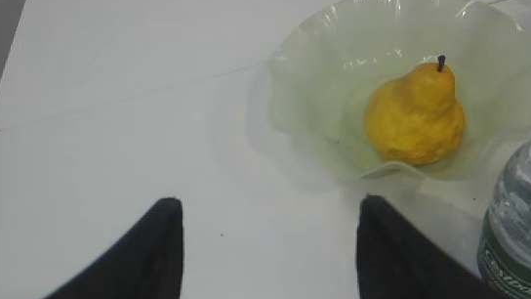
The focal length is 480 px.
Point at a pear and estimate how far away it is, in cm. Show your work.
Pixel: (415, 115)
Edge pixels: (371, 143), (457, 98)
Size in pixels = √((457 − 371)² + (143 − 98)²) = 97 px
Physical size ≈ 7.0 cm
Distance = focal length × physical size ÷ size in pixels = 480 × 7.0 ÷ 97 = 34.6 cm
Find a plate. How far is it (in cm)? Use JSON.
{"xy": [308, 72], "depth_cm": 44.8}
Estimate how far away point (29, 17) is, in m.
0.67
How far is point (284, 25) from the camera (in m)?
0.55
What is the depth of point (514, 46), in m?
0.40
